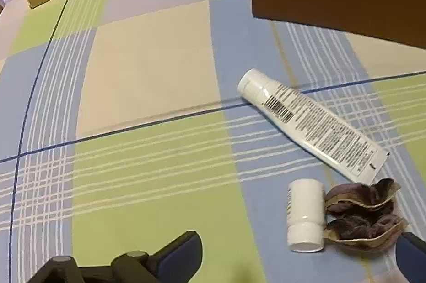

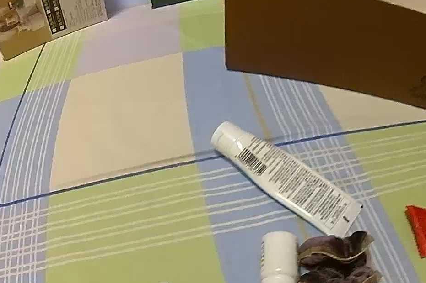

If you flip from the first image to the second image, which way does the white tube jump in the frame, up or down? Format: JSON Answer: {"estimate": "down"}
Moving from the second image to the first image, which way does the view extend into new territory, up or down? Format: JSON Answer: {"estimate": "down"}
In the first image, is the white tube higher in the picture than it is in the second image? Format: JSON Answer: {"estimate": "yes"}
